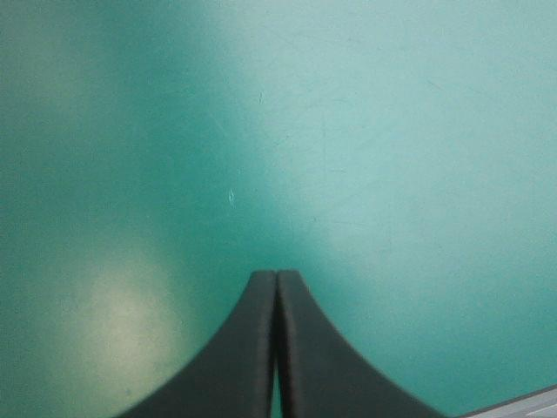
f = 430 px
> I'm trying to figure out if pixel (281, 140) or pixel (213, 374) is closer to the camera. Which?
pixel (213, 374)
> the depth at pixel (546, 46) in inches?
11 inches
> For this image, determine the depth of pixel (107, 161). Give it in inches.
11 inches
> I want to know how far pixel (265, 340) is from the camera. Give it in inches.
3 inches
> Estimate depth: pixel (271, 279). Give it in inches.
4 inches
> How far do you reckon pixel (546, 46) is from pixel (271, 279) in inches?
11 inches
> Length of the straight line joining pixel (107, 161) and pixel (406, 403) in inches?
10 inches
